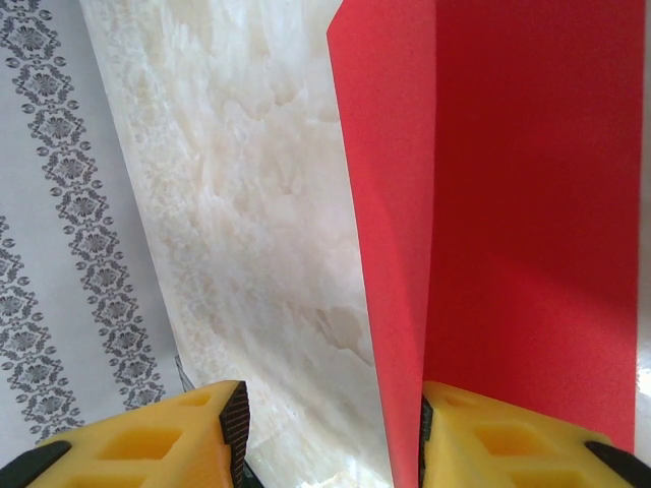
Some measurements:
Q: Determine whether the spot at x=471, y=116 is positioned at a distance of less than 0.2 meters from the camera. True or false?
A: true
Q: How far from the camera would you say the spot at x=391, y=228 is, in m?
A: 0.150 meters
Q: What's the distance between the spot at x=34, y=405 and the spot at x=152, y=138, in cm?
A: 50.5 centimeters
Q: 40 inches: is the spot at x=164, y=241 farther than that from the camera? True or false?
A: false
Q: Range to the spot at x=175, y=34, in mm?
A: 280 millimeters
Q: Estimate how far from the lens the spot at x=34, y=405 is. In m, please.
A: 0.628 meters
